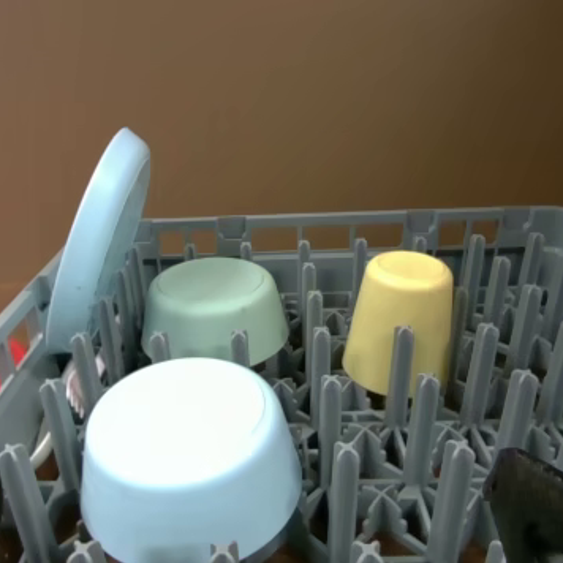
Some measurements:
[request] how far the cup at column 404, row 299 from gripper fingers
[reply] 25.9 cm
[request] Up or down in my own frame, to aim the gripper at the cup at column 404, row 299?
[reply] down
